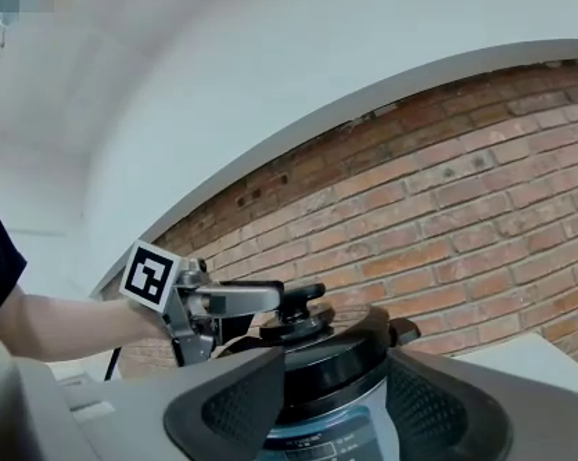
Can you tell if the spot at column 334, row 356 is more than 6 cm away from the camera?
yes
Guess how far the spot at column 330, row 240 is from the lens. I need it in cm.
Its depth is about 57.3 cm.
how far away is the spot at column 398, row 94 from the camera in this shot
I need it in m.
0.446 m from the camera.
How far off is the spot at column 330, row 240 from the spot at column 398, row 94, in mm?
Straight line: 432 mm.
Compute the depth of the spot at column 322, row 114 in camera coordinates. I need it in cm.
Maybe 49.6 cm.
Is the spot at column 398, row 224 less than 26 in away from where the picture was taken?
yes
